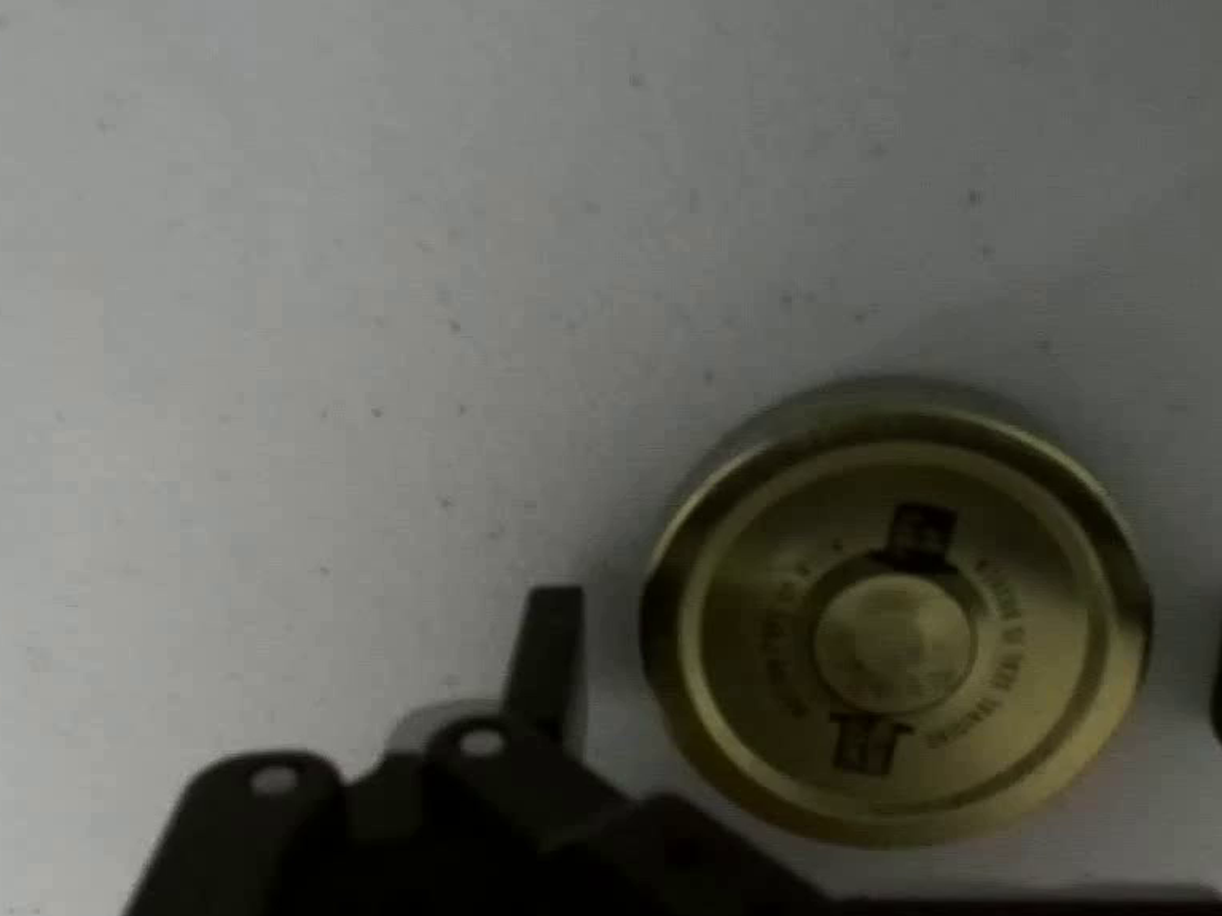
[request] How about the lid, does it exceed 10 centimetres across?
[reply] nope
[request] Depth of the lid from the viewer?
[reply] 15.5 centimetres
